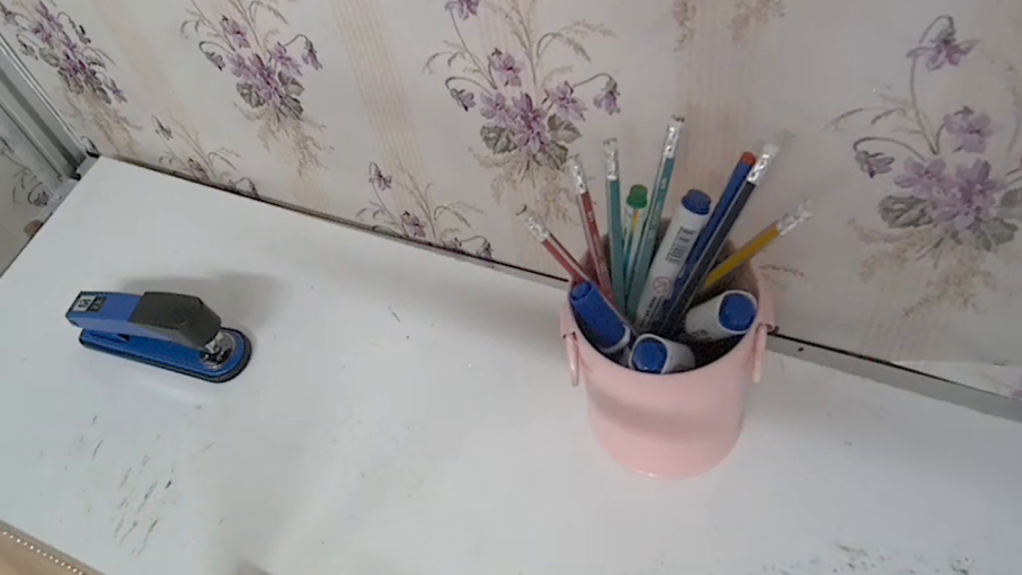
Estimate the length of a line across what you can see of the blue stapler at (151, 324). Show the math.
Real size ≈ 14.8 cm
Endpoints: (72, 303), (250, 352)
Size in the image = √((250 - 72)² + (352 - 303)²) = 185 px
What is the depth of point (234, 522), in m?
0.500
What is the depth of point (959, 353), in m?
0.447
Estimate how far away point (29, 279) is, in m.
0.683
